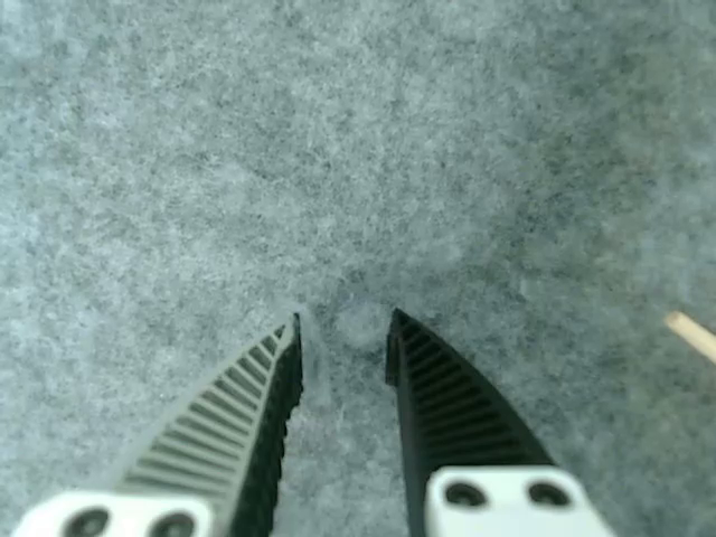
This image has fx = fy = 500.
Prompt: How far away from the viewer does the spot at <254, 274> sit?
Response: 13.7 cm or so.

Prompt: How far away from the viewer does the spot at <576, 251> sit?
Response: 13.8 cm or so.

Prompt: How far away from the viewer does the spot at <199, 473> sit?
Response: 8.2 cm or so.

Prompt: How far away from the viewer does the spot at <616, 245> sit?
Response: 13.8 cm or so.

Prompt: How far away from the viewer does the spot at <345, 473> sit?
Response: 14.3 cm or so.

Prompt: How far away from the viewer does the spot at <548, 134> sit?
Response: 13.5 cm or so.

